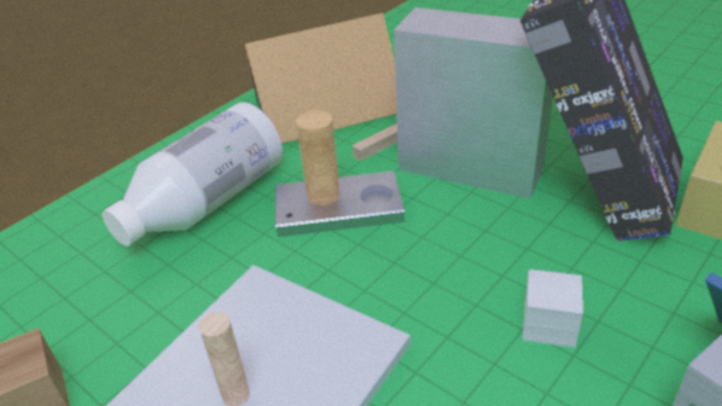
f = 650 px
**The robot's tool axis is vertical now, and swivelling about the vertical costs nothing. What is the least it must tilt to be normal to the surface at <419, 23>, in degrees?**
0 degrees

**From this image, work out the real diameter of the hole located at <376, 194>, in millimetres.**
26 millimeters

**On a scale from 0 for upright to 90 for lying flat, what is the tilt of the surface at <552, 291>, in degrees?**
90 degrees

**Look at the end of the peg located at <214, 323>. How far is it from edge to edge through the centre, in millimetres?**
16 millimeters

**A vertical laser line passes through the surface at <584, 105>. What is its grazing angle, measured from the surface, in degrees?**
0 degrees

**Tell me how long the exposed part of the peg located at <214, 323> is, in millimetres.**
61 millimeters

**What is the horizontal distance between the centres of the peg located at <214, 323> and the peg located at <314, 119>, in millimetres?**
184 millimeters

